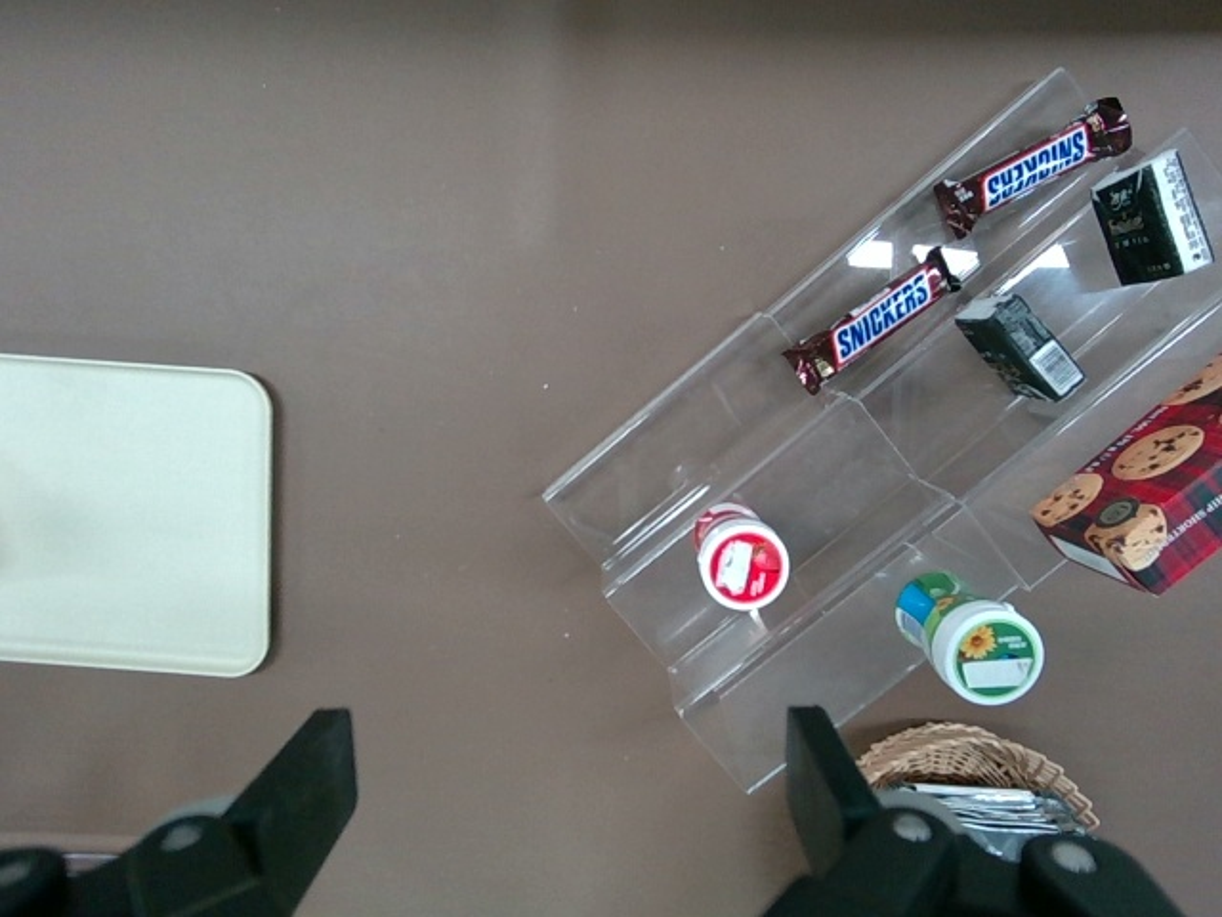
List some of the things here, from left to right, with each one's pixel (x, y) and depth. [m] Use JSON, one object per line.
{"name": "chocolate candy bar", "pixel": [818, 358], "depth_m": 0.526}
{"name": "clear plastic organizer tray", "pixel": [913, 461], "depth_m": 0.598}
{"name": "woven wicker basket", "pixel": [948, 751], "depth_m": 0.593}
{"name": "white green plastic jar", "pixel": [984, 650], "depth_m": 0.375}
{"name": "small black box", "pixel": [1007, 333], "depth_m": 0.484}

